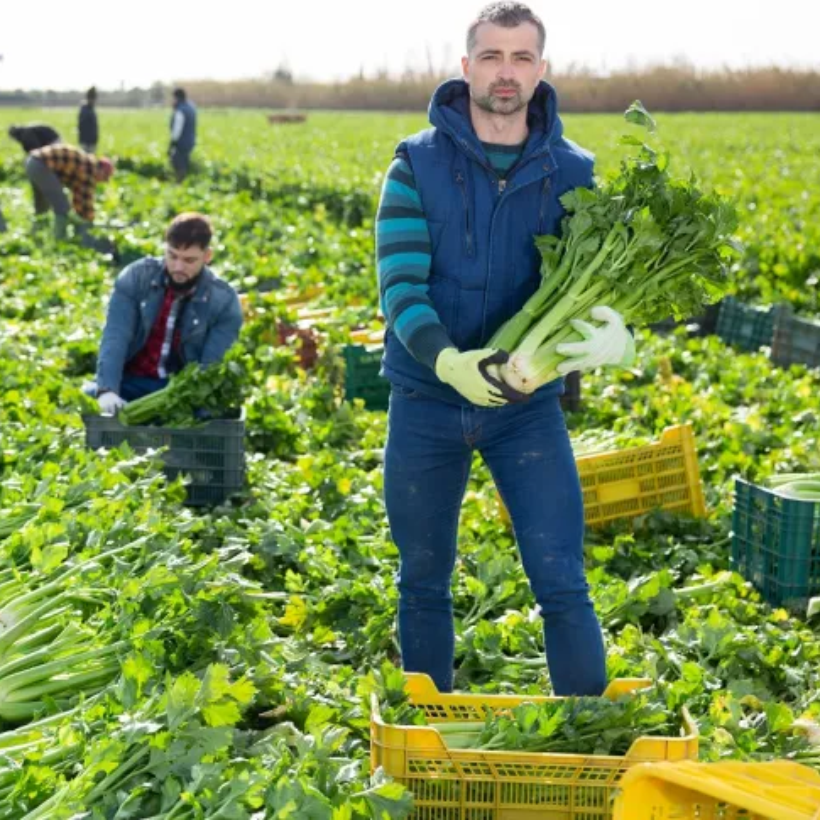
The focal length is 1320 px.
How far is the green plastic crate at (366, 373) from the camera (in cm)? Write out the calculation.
Endpoints: (366, 346), (366, 407)
True size ≈ 37.3 cm
Apparent size = 407 - 346 = 61 px
Depth = focal length * true size / apparent size = 1320 * 37.3 / 61 = 807.1 cm
